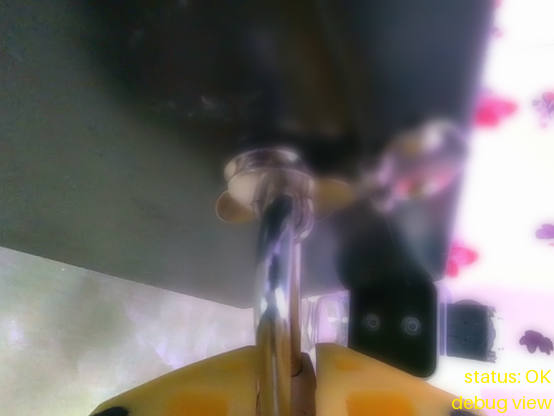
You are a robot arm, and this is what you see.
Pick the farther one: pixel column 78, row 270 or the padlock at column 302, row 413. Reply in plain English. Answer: Comparing pixel column 78, row 270 with the padlock at column 302, row 413, the object at greater depth is pixel column 78, row 270.
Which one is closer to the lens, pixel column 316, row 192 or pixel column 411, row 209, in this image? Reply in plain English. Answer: Pixel column 316, row 192 and pixel column 411, row 209 differ in depth, and the closer of them is pixel column 316, row 192.
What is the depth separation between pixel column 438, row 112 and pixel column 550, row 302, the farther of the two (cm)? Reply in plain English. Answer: The difference in camera distance, pixel column 550, row 302 minus pixel column 438, row 112, is 53.0 cm.
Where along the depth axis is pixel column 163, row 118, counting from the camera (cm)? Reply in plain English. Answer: Pixel column 163, row 118 has a depth from the camera of 6.3 cm.
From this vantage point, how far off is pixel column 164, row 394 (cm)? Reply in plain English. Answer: In camera coordinates, pixel column 164, row 394 has a depth of 6.9 cm.
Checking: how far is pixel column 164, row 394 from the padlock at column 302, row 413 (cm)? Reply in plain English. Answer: In the real scene, pixel column 164, row 394 and the padlock at column 302, row 413 are separated by 2.4 cm, point to point.
